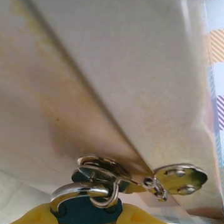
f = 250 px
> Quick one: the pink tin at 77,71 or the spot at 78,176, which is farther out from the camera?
the spot at 78,176
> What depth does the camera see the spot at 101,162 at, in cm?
7.3 centimeters
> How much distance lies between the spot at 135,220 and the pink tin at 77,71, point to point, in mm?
55 millimeters
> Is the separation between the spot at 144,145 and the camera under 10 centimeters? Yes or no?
yes
